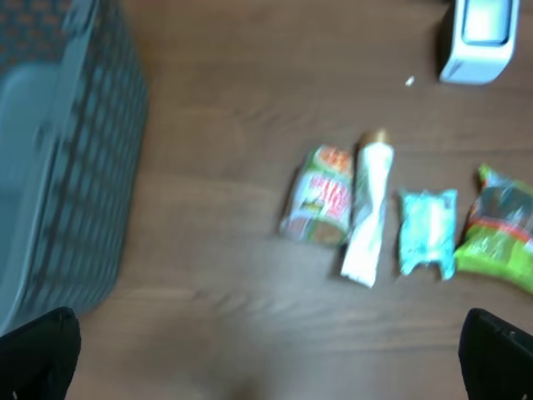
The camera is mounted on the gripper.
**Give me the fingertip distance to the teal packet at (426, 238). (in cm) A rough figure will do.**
~45 cm

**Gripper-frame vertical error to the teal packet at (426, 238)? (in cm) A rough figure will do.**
19 cm down

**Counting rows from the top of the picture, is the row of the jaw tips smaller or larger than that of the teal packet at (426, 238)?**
larger

